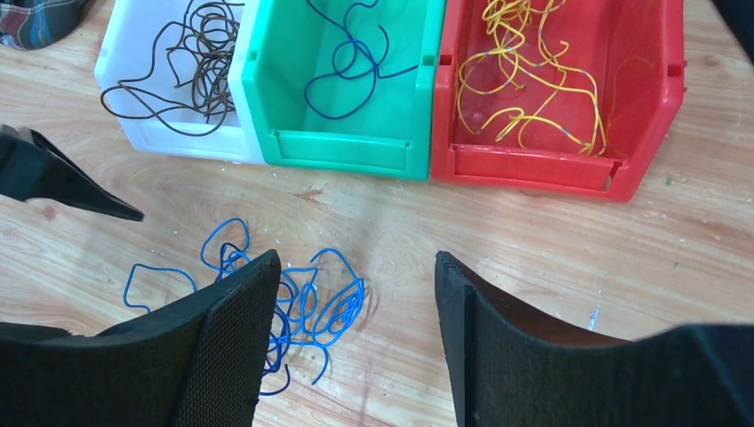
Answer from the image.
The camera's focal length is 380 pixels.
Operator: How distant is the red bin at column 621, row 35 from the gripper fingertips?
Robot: The gap is 22.5cm.
